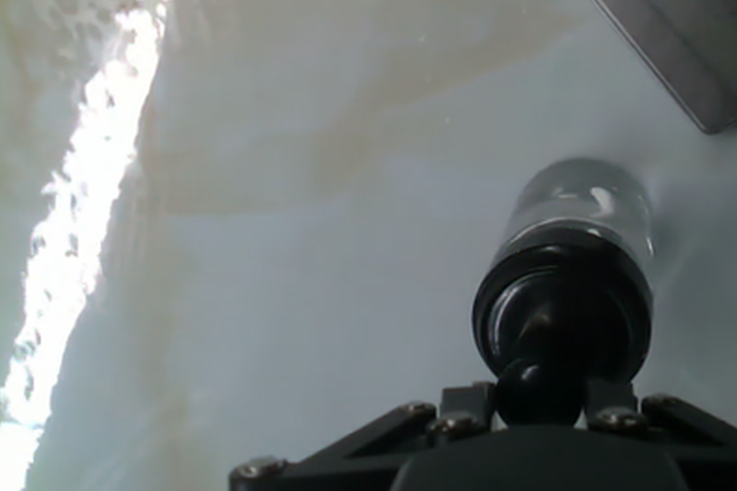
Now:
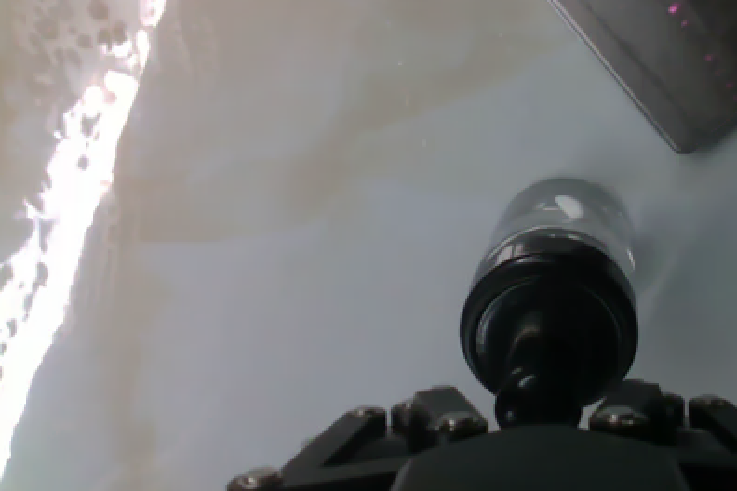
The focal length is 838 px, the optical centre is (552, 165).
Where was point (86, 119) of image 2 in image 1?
[109, 93]
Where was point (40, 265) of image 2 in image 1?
[71, 236]
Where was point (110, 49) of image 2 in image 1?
[130, 23]
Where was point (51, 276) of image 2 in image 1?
[81, 245]
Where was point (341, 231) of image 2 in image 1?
[364, 206]
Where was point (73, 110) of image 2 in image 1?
[95, 83]
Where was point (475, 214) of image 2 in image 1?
[497, 191]
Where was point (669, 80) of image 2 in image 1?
[695, 60]
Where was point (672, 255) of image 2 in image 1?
[697, 234]
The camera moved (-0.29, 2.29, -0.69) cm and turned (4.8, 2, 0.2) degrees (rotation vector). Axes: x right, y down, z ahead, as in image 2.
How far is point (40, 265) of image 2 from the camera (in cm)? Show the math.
In image 1: (71, 236)
Lens distortion: small
Without the rotation = (71, 236) rotated by (-4.8, -2, -0.2) degrees = (26, 311)
Disparity in y = 311 - 265 = 46 px
Pixels from centre = 311 - 165 = 146 px
Depth = (focal length * move down - pixels from centre * move ahead) / disparity = (838 * 2.29 - 146 * (-0.69)) / 46 = (1919.02 - (-100.74)) / 46 = 2019.76 / 46 = 43.9 cm
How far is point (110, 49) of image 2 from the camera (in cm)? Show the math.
In image 1: (130, 23)
Lens distortion: small
Without the rotation = (130, 23) rotated by (-4.8, -2, -0.2) degrees = (97, 94)
Disparity in y = 94 - 49 = 45 px
Pixels from centre = 94 - 165 = -71 px
Depth = (focal length * move down - pixels from centre * move ahead) / disparity = (838 * 2.29 - (-71) * (-0.69)) / 45 = (1919.02 - 48.99) / 45 = 1870.03 / 45 = 41.6 cm
